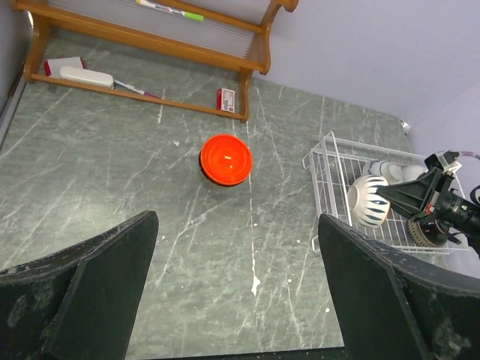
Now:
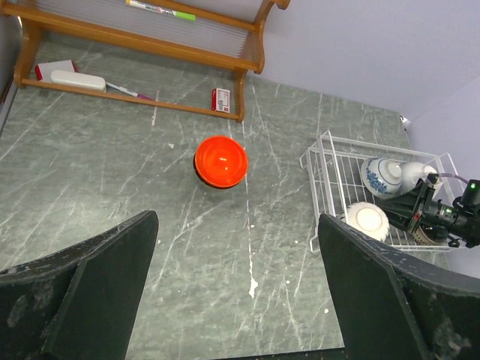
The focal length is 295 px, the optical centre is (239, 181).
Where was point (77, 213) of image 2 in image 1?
[83, 207]
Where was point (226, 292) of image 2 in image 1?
[228, 289]
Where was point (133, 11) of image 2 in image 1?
[143, 10]
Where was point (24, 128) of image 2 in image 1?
[32, 122]
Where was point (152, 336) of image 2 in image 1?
[155, 330]
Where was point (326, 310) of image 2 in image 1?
[327, 310]
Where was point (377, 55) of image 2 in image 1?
[380, 59]
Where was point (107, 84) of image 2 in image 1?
[115, 81]
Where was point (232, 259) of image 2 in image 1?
[235, 257]
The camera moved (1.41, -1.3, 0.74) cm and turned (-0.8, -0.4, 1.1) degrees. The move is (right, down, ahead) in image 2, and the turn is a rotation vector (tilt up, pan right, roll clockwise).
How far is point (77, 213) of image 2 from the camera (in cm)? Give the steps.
In image 1: (83, 207)
Lens distortion: small
Without the rotation = (83, 207) rotated by (0.8, 0.4, -1.1) degrees = (86, 206)
Shift in x = 86 - 77 = 9 px, too small to triangulate
Depth by eye ≈ 55.0 cm
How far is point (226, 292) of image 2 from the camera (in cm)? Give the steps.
In image 1: (228, 289)
Lens distortion: small
Without the rotation = (228, 289) rotated by (0.8, 0.4, -1.1) degrees = (232, 285)
Shift in y = 285 - 292 = -7 px, too small to triangulate
Depth by eye ≈ 58.3 cm
